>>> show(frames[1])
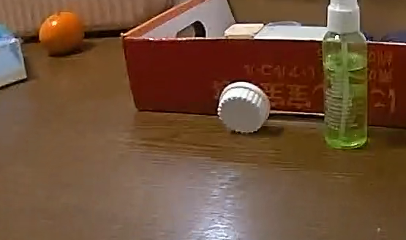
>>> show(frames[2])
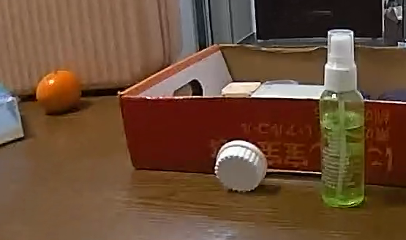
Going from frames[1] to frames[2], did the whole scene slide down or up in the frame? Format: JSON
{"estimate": "down"}

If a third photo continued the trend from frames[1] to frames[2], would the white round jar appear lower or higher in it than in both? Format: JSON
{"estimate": "lower"}

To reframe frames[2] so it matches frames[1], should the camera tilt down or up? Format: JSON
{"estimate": "down"}

